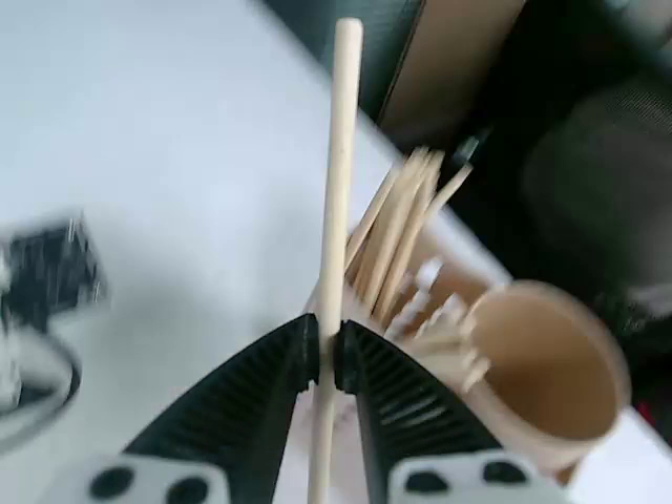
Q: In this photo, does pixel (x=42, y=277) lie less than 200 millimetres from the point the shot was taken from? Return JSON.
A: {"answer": false}
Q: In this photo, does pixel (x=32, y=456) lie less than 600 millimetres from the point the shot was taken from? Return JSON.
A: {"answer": true}
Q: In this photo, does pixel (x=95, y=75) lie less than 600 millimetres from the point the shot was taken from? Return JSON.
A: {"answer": true}
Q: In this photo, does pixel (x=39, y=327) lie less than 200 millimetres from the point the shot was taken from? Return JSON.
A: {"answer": false}
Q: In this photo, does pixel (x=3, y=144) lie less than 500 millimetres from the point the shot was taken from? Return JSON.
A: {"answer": true}
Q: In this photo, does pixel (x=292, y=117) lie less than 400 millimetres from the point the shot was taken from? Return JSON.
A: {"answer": false}
